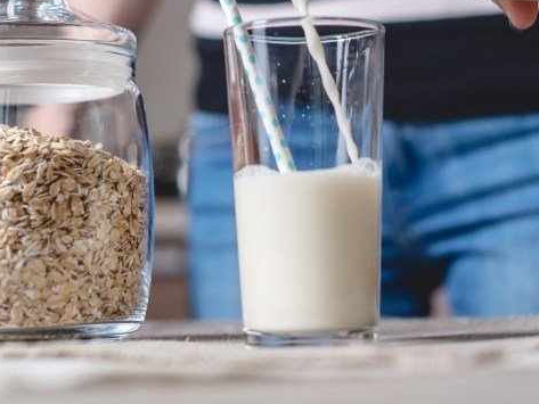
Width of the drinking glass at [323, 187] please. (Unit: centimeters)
About 6.4 centimeters

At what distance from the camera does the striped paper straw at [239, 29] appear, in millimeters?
About 707 millimeters

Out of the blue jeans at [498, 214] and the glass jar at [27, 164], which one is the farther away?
The blue jeans

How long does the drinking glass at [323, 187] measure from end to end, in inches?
About 5.6 inches

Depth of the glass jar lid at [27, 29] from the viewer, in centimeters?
About 72.0 centimeters

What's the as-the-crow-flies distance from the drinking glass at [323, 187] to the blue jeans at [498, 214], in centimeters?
About 27.8 centimeters

